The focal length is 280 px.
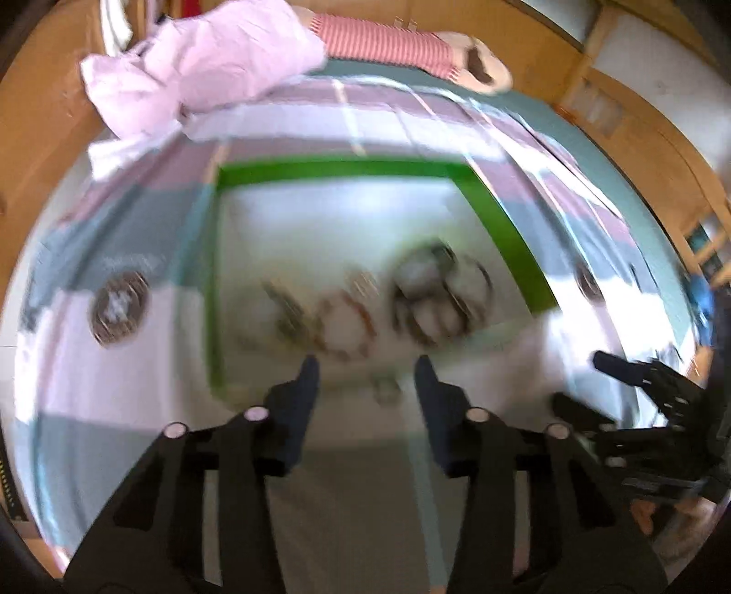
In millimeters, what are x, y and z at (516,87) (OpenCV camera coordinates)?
(797, -1076, 1035)

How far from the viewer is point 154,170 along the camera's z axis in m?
0.278

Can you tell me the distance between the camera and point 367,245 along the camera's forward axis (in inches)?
11.42

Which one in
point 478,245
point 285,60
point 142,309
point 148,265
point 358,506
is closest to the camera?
point 358,506

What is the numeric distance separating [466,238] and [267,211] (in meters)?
0.230

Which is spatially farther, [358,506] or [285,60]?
[285,60]

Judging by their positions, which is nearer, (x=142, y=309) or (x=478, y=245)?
(x=142, y=309)

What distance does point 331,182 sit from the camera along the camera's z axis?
0.899ft

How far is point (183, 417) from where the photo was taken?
0.170m

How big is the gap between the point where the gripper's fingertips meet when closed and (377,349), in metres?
0.106

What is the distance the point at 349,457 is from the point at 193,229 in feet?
0.886

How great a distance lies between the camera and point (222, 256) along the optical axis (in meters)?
0.236

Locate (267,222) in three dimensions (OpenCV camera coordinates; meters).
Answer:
(-0.104, -0.073, 0.279)

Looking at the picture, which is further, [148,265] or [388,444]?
[148,265]

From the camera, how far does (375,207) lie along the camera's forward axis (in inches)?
12.49

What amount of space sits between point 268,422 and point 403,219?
0.931ft

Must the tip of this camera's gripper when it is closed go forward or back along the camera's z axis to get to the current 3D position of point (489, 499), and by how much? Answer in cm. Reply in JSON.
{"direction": "back", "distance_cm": 8.5}

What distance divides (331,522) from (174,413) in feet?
0.483

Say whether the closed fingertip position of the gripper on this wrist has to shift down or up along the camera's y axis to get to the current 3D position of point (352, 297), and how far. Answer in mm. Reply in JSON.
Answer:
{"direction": "up", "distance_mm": 29}

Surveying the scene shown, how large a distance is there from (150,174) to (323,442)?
15.06 inches

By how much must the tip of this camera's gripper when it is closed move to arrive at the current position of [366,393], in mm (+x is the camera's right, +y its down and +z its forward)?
(1, 46, 84)

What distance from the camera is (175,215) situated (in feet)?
0.863

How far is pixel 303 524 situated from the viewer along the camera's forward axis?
0.150m

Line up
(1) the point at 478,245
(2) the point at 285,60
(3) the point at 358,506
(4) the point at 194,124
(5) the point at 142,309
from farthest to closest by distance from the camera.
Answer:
(2) the point at 285,60, (4) the point at 194,124, (1) the point at 478,245, (5) the point at 142,309, (3) the point at 358,506

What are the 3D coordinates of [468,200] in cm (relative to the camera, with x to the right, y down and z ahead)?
(12.2, -10.7, 30.4)

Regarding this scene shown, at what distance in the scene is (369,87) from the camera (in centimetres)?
54.3

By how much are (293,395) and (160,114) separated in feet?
1.538
